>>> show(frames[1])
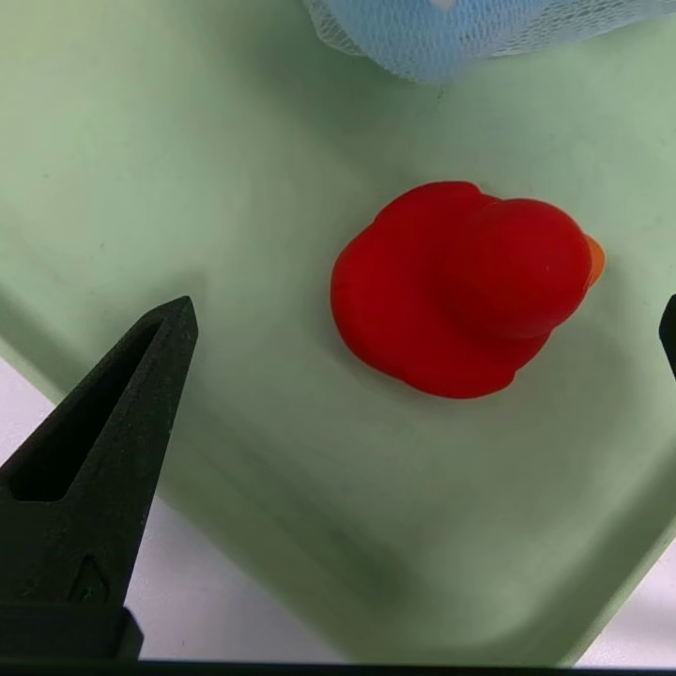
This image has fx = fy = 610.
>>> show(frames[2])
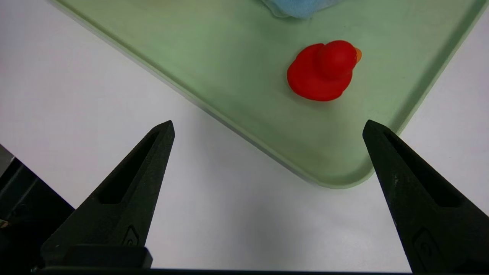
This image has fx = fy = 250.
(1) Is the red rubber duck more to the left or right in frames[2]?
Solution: right
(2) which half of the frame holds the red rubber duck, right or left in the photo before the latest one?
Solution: right
